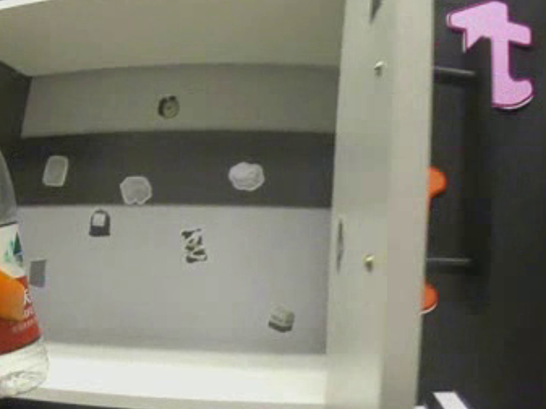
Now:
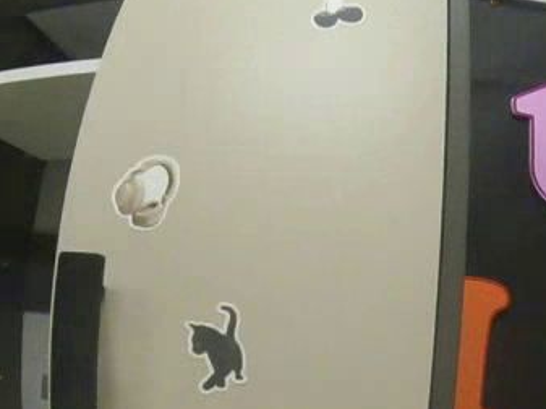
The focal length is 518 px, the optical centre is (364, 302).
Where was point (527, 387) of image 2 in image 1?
[466, 271]
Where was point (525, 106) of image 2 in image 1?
[459, 21]
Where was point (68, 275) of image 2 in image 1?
moved
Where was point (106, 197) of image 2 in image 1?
moved
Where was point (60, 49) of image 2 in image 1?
out of view
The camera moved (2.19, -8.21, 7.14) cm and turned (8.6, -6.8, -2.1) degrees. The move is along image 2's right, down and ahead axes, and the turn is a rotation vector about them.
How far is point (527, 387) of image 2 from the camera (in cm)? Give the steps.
Same point in image 1: (466, 271)
Lens distortion: too large to triangulate
Depth ≈ 87.7 cm
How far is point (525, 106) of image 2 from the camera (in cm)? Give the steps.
Same point in image 1: (459, 21)
Lens distortion: too large to triangulate
Depth ≈ 91.3 cm
